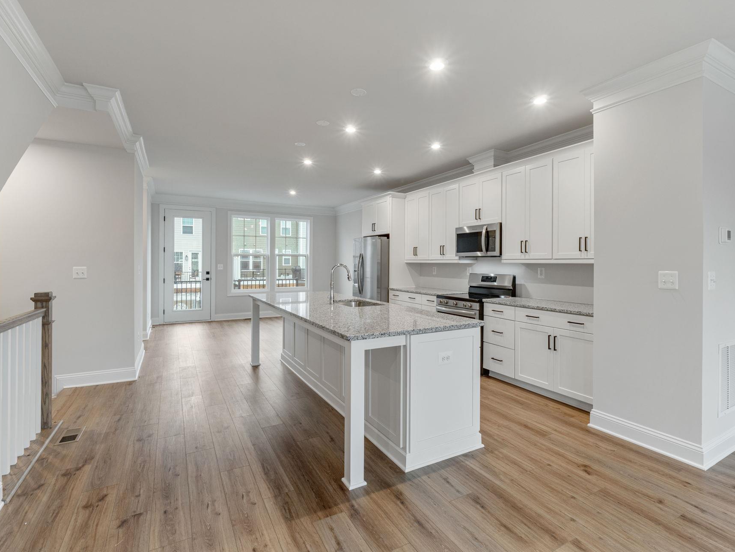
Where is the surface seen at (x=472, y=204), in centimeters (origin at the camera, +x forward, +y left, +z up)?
(458, -129, 88)

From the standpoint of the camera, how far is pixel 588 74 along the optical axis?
253 centimetres

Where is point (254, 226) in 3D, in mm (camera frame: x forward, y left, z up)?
(8279, 2425, 1078)

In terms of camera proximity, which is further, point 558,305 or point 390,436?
point 558,305

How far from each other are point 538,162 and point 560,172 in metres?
0.28

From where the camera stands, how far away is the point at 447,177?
553 centimetres

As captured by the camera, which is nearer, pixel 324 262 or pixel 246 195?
pixel 246 195

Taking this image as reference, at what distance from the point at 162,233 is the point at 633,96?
300 inches

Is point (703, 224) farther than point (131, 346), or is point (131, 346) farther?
point (131, 346)

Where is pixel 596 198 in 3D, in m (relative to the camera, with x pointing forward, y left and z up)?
(2.78, -1.73, 0.58)

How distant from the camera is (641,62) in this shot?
7.72 ft

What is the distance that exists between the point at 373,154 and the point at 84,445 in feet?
12.5

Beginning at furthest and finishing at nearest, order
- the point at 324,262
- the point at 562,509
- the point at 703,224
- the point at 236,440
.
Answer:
1. the point at 324,262
2. the point at 236,440
3. the point at 703,224
4. the point at 562,509

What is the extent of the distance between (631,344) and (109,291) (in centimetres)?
463

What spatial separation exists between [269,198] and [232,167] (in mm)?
2454

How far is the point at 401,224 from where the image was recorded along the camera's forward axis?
6086 millimetres

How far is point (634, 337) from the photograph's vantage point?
8.38 feet

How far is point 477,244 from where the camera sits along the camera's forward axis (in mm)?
4432

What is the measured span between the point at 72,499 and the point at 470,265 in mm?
4422

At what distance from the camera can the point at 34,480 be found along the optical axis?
2.22 m

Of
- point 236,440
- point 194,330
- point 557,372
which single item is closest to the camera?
point 236,440

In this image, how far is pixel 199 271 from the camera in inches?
308

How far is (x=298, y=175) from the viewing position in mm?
5741
